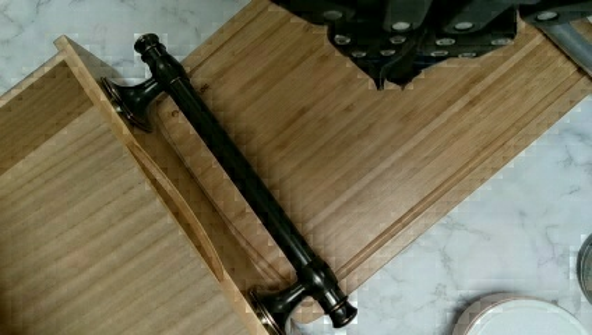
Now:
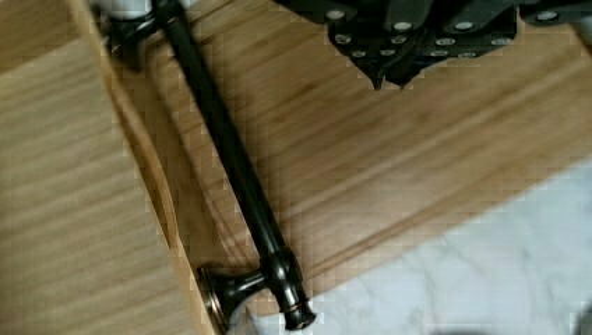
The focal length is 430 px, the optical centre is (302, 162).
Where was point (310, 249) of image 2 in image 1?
[335, 254]
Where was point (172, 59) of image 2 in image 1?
[175, 112]
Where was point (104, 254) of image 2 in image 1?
[152, 301]
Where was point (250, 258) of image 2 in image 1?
[284, 274]
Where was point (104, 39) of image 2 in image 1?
[117, 108]
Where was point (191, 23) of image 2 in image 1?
[184, 77]
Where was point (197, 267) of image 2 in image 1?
[246, 291]
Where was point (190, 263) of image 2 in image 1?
[239, 289]
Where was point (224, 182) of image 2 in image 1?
[246, 210]
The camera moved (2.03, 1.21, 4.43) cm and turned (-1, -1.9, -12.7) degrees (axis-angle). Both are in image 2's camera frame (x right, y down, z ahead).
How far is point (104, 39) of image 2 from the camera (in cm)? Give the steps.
Same point in image 1: (117, 108)
Lens distortion: small
With the camera's turn undone = (117, 108) rotated by (1, 1.9, 12.7) degrees = (150, 64)
Parallax in x = 150 - 104 = 46 px
Pixels from centre = 150 - 302 = -152 px
Depth = (focal length * move right - pixels from centre * move ahead) / parallax = (430 * 2.03 - (-152) * 4.43) / 46 = (872.9 - (-673.36)) / 46 = 1546.26 / 46 = 33.6 cm
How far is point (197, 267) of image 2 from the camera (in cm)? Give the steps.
Same point in image 1: (246, 291)
Lens distortion: small
With the camera's turn undone = (246, 291) rotated by (1, 1.9, 12.7) degrees = (235, 269)
Parallax in x = 235 - 197 = 38 px
Pixels from centre = 235 - 302 = -67 px
Depth = (focal length * move right - pixels from centre * move ahead) / parallax = (430 * 2.03 - (-67) * 4.43) / 38 = (872.9 - (-296.81)) / 38 = 1169.71 / 38 = 30.8 cm
